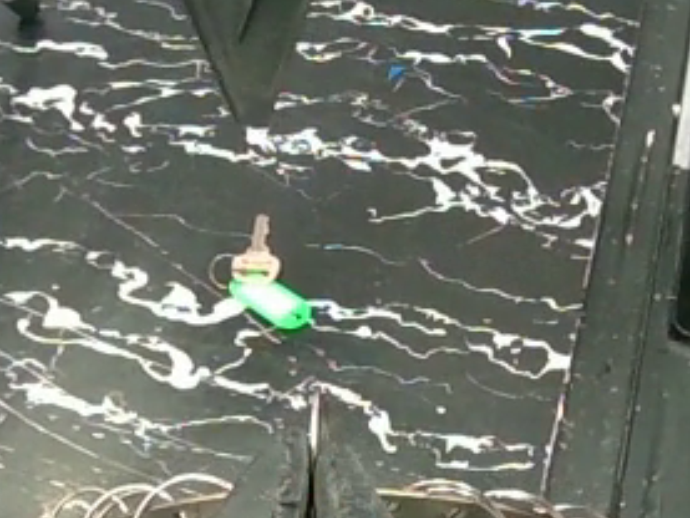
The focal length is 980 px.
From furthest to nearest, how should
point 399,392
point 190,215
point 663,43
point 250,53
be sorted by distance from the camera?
point 663,43 > point 190,215 > point 399,392 > point 250,53

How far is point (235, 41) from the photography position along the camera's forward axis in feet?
1.371

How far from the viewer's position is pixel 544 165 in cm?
57.9

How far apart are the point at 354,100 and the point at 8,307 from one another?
9.79 inches

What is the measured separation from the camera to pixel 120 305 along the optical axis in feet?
1.664

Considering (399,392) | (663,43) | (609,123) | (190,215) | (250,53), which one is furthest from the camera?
(663,43)

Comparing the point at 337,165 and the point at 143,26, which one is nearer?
the point at 337,165

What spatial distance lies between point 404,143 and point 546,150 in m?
0.084

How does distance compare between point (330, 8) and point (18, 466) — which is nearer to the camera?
point (18, 466)

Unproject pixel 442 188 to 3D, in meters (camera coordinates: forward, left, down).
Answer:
(0.568, -0.055, -0.040)

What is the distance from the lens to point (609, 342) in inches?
19.34

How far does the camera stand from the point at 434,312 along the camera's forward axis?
0.502m

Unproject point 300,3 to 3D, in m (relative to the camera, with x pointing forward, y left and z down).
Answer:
(0.421, 0.019, -0.107)

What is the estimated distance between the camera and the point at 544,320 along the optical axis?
1.637 feet

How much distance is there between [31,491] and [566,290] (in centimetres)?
28.5

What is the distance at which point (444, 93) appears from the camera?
628 millimetres

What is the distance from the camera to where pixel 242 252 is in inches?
20.99

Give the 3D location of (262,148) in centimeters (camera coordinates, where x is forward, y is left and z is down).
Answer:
(59.2, 5.0, -6.6)

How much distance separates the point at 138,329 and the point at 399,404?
0.457 ft

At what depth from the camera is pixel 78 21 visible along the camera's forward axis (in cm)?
68.8

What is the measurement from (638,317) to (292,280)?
18.0 cm

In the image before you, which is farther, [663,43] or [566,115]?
[663,43]

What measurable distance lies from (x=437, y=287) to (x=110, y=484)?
19.5 centimetres
